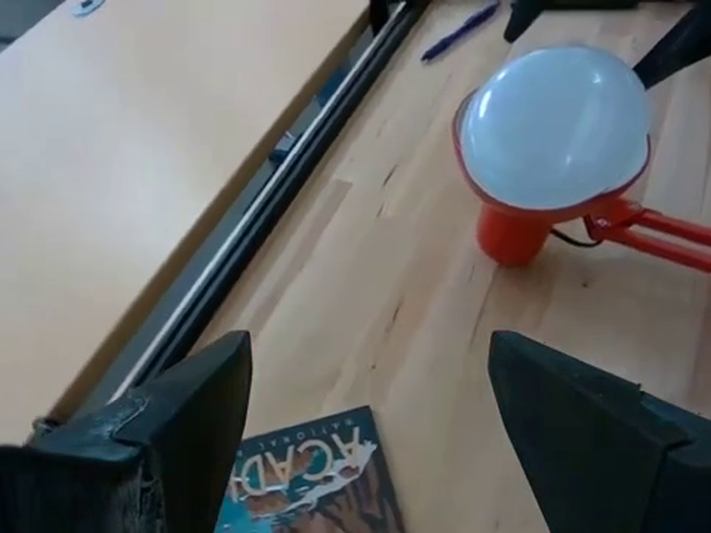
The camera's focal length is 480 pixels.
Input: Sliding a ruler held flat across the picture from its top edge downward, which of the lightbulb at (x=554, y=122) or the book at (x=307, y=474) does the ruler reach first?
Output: the lightbulb
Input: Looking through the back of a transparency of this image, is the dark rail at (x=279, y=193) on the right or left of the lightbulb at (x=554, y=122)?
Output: right
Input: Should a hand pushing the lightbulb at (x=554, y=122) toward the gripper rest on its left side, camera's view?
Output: no
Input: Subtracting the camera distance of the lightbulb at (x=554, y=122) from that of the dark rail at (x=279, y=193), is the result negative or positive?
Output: positive
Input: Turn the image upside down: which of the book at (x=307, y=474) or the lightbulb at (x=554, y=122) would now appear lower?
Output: the lightbulb
